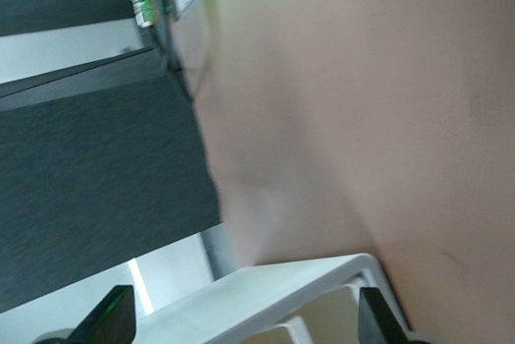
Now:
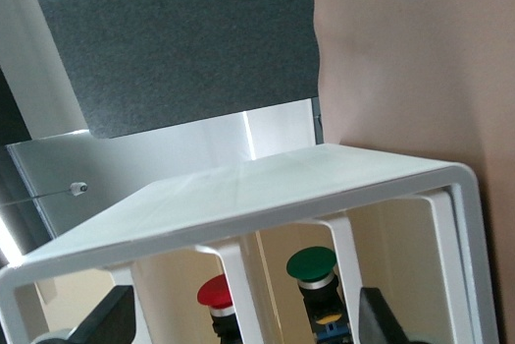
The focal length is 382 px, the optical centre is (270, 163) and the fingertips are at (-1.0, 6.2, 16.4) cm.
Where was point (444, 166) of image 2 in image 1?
[354, 257]
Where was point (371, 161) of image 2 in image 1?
[297, 269]
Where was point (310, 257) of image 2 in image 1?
out of view
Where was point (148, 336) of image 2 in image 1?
out of view
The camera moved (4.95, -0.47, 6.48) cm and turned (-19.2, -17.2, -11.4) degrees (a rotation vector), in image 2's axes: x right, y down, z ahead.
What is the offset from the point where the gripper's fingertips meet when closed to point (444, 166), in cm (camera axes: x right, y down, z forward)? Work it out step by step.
Match in image 1: (354, 257)
Lens distortion: small, but the parallax is too slight for a reliable depth
Estimated depth ≈ 22.6 cm
Right of the camera = (x − centre x) × depth ÷ focal length = (444 − 270) × 22.6 ÷ 382 = 10.3 cm
Down from the camera = (y − centre y) × depth ÷ focal length = (166 − 163) × 22.6 ÷ 382 = 0.2 cm
From the fingertips = (right, down, depth) − fingertips = (10.3, 0.2, 22.6) − (-1.0, 6.2, 16.4) = (11.3, -6.0, 6.2) cm
Would closing now pinch that exact spot? no
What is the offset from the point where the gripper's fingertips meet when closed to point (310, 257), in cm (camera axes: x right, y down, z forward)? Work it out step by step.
Match in image 1: out of view, so can't triangulate
Estimated depth ≈ 28.9 cm
Right of the camera = (x − centre x) × depth ÷ focal length = (310 − 270) × 28.9 ÷ 382 = 3.0 cm
Down from the camera = (y − centre y) × depth ÷ focal length = (257 − 163) × 28.9 ÷ 382 = 7.1 cm
From the fingertips = (right, down, depth) − fingertips = (3.0, 7.1, 28.9) − (-1.0, 6.2, 16.4) = (4.0, 0.9, 12.5) cm
Would closing now pinch that exact spot? no
